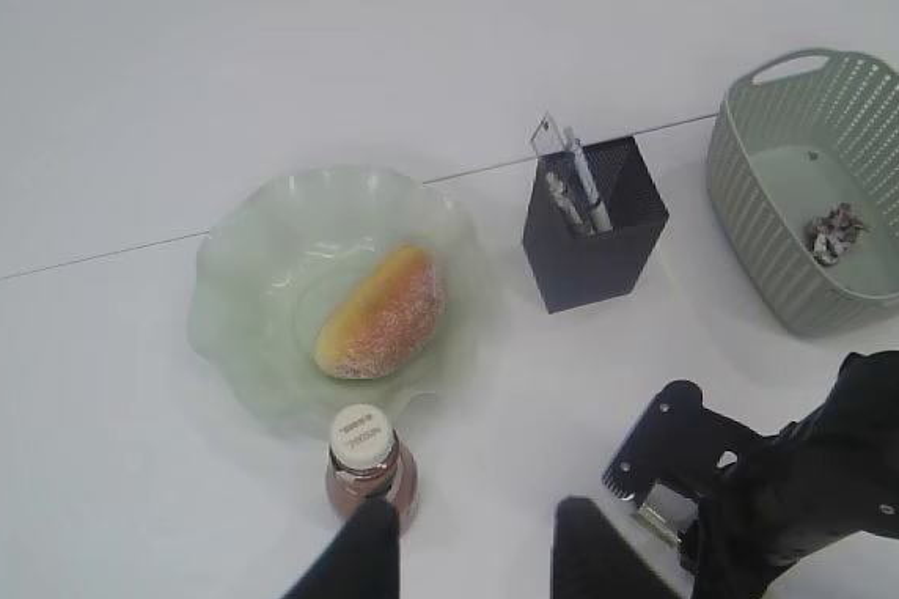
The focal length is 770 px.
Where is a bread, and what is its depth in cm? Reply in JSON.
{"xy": [379, 308], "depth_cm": 54.0}
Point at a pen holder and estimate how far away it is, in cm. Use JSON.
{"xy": [593, 242], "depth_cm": 52.2}
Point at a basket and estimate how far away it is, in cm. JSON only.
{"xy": [775, 128], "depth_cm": 66.5}
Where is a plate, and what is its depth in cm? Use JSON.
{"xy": [242, 283], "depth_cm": 58.1}
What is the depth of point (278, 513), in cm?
53.9
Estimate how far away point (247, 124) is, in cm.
67.9
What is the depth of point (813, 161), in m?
0.680
